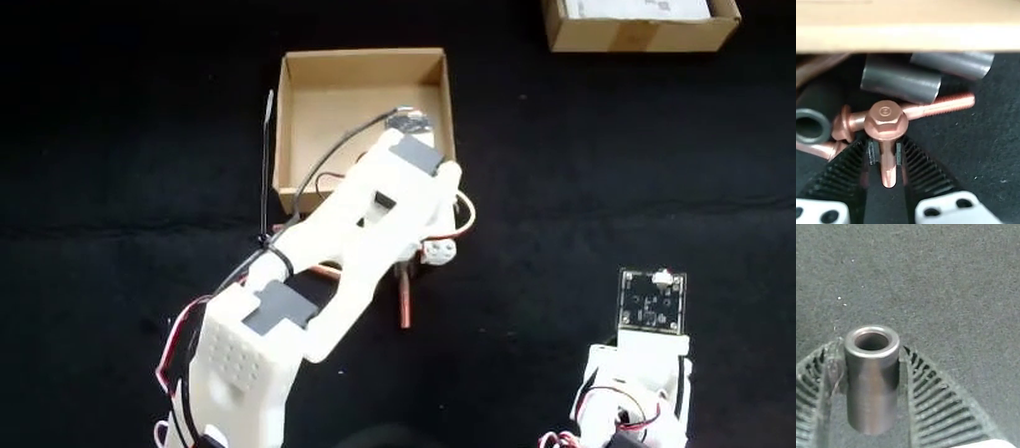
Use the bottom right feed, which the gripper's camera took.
> Measure the short grey sleeve at 872,379 for me, longest side. (in centimetres) Number only.
4.1
> is the short grey sleeve at 872,379 over 3 cm wide
(Y/N)
N.
> Give the depth of the short grey sleeve at 872,379 relative to the camera. (in centimetres) Number only.
11.9
